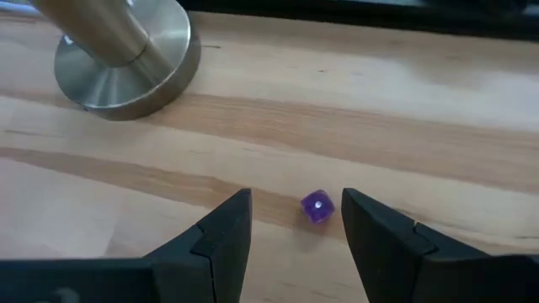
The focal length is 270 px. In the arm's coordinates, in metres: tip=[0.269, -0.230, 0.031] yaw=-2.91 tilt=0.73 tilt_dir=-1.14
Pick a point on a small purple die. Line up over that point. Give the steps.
Small purple die: pixel (317, 204)
Where the gripper would land: (307, 210)
Gap right in the picture ≈ 0.005 m
Gap up in the picture ≈ 0.002 m
Picture right, in the arm's axes = (cos(yaw), sin(yaw)) = (cos(-2.91), sin(-2.91)) = (-0.973, -0.230)
Picture up, in the arm's axes = (-sin(yaw), cos(yaw)) = (0.230, -0.973)
Move = gap right * picture right + gap up * picture up = 0.005 * (-0.973, -0.230) + 0.002 * (0.230, -0.973) = (-0.004, -0.003) m
Target = tip + move = (0.269, -0.230) + (-0.004, -0.003) = (0.265, -0.233) m
Length of the move = sqrt((-0.004)^2 + (-0.003)^2) = 0.005 m
Lined up to begin with (within 0.02 m)? 0.005 < 0.02, so yes
